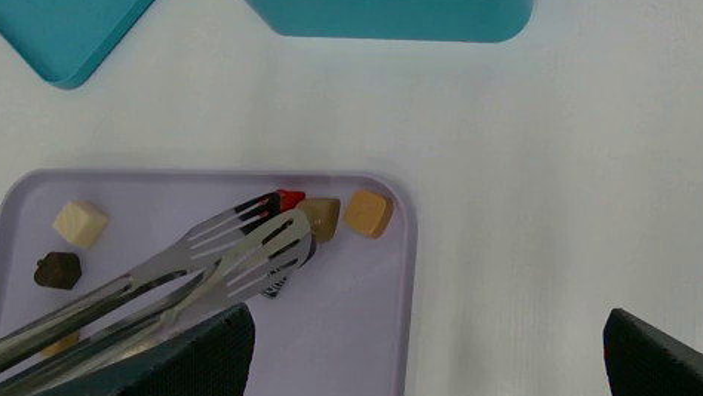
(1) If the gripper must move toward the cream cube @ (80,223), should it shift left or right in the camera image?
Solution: Left.
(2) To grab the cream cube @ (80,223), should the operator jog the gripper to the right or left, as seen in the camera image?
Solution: Left.
